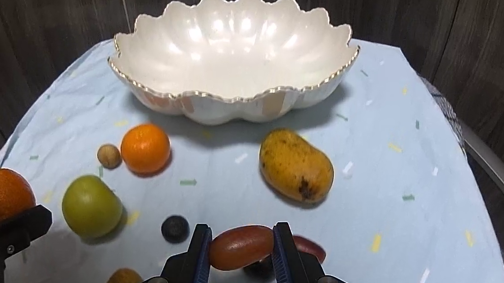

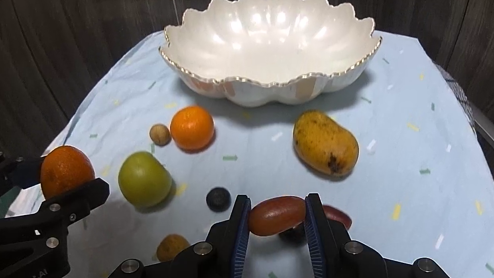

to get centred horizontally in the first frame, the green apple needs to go right.
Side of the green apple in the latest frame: left.
